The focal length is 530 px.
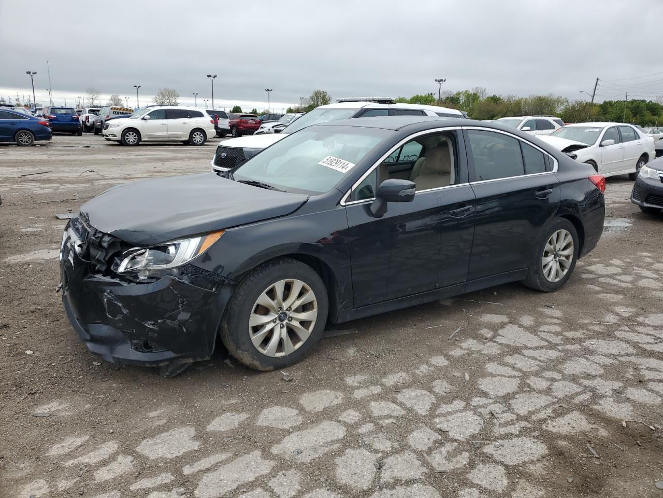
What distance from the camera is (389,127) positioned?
431 centimetres

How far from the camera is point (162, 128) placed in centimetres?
2366

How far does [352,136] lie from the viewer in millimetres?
4391

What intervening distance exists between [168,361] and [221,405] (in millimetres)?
411

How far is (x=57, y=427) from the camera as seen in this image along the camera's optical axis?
9.61ft

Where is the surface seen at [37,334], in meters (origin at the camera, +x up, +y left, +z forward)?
(-0.64, 2.21, 4.01)

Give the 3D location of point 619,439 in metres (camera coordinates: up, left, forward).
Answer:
(-1.05, -1.58, 2.94)

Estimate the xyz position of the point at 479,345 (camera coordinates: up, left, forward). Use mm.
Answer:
(-734, -1130, 4082)

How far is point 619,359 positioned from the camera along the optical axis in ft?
12.8

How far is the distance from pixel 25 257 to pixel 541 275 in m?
5.43

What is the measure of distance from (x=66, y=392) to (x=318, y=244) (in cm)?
180

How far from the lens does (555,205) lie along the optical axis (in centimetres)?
493

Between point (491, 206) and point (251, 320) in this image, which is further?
point (491, 206)

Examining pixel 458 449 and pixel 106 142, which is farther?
pixel 106 142

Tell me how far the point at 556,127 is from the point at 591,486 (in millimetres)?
18936

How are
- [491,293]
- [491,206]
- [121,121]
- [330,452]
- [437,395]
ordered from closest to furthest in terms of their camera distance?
1. [330,452]
2. [437,395]
3. [491,206]
4. [491,293]
5. [121,121]

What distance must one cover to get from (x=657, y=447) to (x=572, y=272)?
2.84m

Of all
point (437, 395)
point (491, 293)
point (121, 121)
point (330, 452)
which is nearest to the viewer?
point (330, 452)

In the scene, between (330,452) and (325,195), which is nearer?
(330,452)

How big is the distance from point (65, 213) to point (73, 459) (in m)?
6.53

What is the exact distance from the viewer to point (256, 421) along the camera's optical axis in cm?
304

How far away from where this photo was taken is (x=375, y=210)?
3783 mm

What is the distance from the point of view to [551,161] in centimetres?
508
